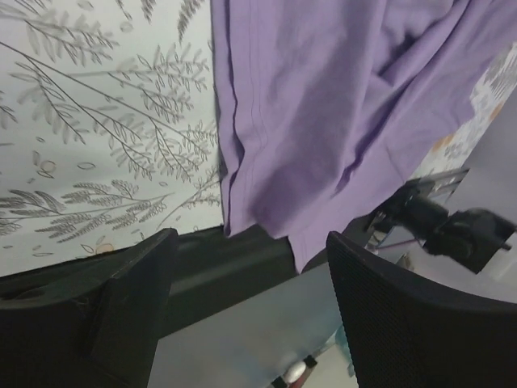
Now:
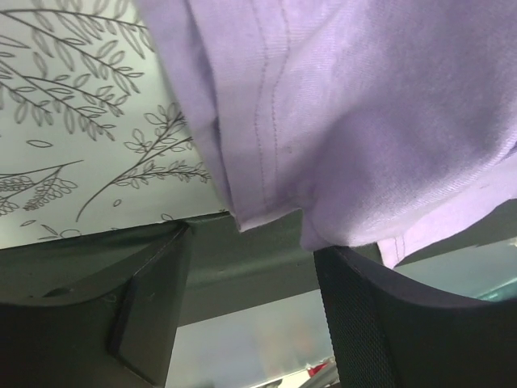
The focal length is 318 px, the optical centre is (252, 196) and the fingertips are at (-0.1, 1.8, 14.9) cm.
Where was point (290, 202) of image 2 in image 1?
[254, 217]
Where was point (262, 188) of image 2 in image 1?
[242, 209]
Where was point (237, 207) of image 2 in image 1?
[231, 220]
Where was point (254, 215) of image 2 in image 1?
[237, 226]
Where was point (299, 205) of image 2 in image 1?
[258, 219]
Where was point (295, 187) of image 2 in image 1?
[259, 206]
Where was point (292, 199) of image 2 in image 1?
[255, 215]
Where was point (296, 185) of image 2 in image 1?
[259, 205]
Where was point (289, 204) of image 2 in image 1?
[253, 219]
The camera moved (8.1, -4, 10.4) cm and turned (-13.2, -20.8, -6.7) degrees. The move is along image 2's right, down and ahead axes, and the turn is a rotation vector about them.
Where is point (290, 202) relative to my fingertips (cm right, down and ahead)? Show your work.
In image 1: (254, 217)
Lens distortion: small
Corrected for the turn = (254, 217) rotated by (13.2, 20.8, 6.7) degrees = (378, 149)
Disparity in x = 378 - 290 = 88 px
Pixels from centre = 378 - 252 = 126 px
Depth = (focal length * move right - pixels from centre * move ahead) / disparity = (318 * 8.1 - 126 * 10.4) / 88 = (2575.8 - 1310.4) / 88 = 1265.4 / 88 = 14.4 cm
Right of the camera = (x - centre x) * depth / focal length = (290 - 252) * 14.4 / 318 = 1.7 cm
Down from the camera = (y - centre y) * depth / focal length = (202 - 196) * 14.4 / 318 = 0.3 cm
From the fingertips = (right, down, depth) - fingertips = (1.7, 0.3, 14.4) - (-0.1, 1.8, 14.9) = (1.8, -1.5, -0.5) cm
Between the fingers? maybe
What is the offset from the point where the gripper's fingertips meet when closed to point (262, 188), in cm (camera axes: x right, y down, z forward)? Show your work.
In image 1: (242, 209)
Lens distortion: small
Corrected for the turn = (242, 209) rotated by (13.2, 20.8, 6.7) degrees = (366, 139)
Disparity in x = 366 - 262 = 104 px
Pixels from centre = 366 - 252 = 114 px
Depth = (focal length * move right - pixels from centre * move ahead) / disparity = (318 * 8.1 - 114 * 10.4) / 104 = (2575.8 - 1185.6) / 104 = 1390.2 / 104 = 13.4 cm
Right of the camera = (x - centre x) * depth / focal length = (262 - 252) * 13.4 / 318 = 0.4 cm
Down from the camera = (y - centre y) * depth / focal length = (188 - 196) * 13.4 / 318 = -0.3 cm
From the fingertips = (right, down, depth) - fingertips = (0.4, -0.3, 13.4) - (-0.1, 1.8, 14.9) = (0.5, -2.1, -1.5) cm
Between the fingers? no
